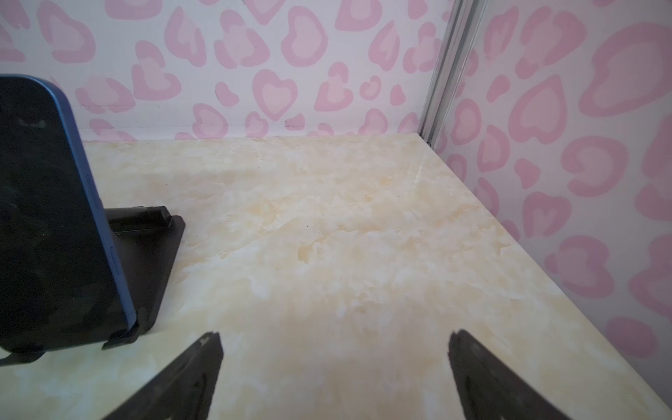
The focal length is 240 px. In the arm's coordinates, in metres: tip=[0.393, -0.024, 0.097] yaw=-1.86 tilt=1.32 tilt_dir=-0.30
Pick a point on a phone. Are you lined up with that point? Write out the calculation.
Phone: pixel (66, 299)
Where the gripper would land if lowered vertically: (325, 404)
Gap right in the picture ≈ -0.158 m
Gap up in the picture ≈ 0.037 m
Picture right, in the arm's axes = (cos(yaw), sin(yaw)) = (cos(-1.86), sin(-1.86)) = (-0.285, -0.958)
Picture up, in the arm's axes = (-sin(yaw), cos(yaw)) = (0.958, -0.285)
Move = gap right × picture right + gap up × picture up = -0.158 × (-0.285, -0.958) + 0.037 × (0.958, -0.285) = (0.080, 0.141) m
New position = tip + move = (0.393, -0.024) + (0.080, 0.141) = (0.473, 0.117) m
Distance to move = √(0.080² + 0.141²) = 0.162 m
Lined up (within 0.02 m)? 0.162 ≥ 0.02, so no
